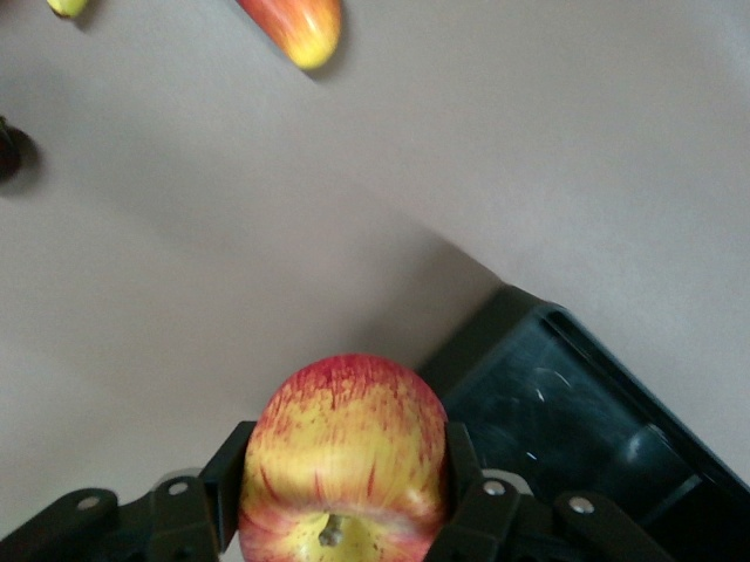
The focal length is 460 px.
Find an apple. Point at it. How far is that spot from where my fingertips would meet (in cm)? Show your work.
Where the fingertips would meet: pixel (350, 457), depth: about 16.4 cm
Apple: pixel (345, 463), depth: about 12.2 cm
Forward = object depth - fingertip depth = 12.2 - 16.4 = -4.2 cm
Right of the fingertips: about 0.1 cm
Down from the fingertips: about -1.5 cm
Straight-line distance = sqrt(forward^2 + right^2 + down^2) = sqrt((-4.2)^2 + 0.1^2 + (-1.5)^2) = 4.5 cm
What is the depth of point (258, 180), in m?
0.397
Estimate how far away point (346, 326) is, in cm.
43.6
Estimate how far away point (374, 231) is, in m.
0.411
